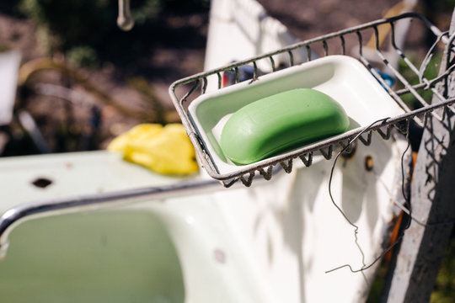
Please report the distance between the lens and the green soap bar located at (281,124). 44.9 centimeters
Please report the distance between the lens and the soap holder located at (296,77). 51.2 centimeters
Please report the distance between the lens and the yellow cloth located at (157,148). 84.4 centimeters
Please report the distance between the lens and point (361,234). 56.0 centimeters
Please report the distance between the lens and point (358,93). 50.4 centimeters
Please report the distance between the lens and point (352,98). 50.5 centimeters
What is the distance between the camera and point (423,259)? 54.5 centimeters
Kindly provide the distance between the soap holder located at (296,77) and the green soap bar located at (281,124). 7.4 centimeters
